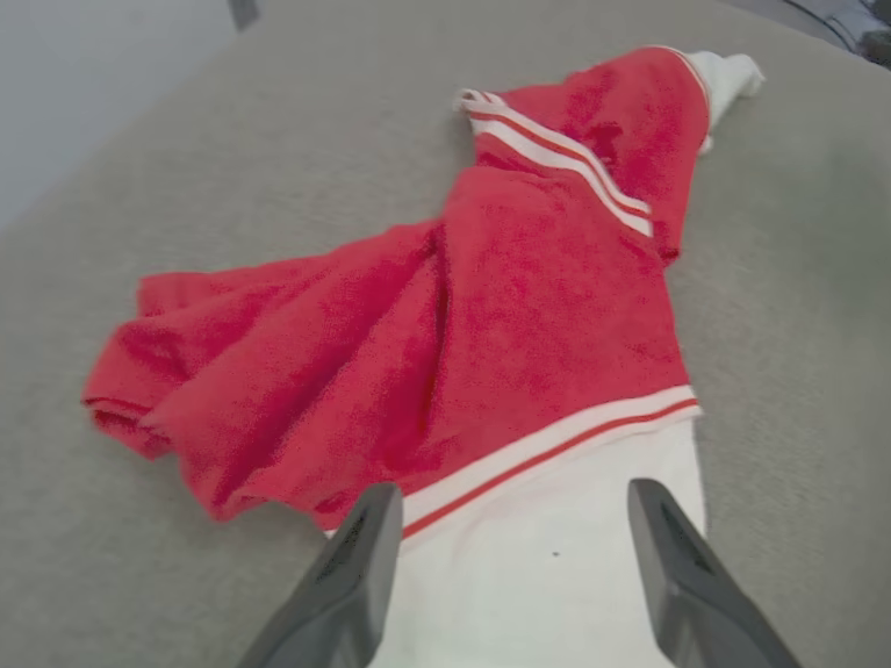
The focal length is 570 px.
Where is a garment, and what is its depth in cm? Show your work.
Position in the image: (446, 361)
Edge pixels: (118, 329), (692, 393)
Span in pixels = √((692 − 118)² + (393 − 329)²) = 578 px
Actual span ≈ 23.8 cm
Distance from the camera = focal length × actual span ÷ span in pixels = 570 × 23.8 ÷ 578 = 23.5 cm
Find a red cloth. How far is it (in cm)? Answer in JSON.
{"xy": [332, 373], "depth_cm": 22.3}
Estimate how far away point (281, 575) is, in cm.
21.1
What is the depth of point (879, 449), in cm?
26.8
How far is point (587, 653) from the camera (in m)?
0.21
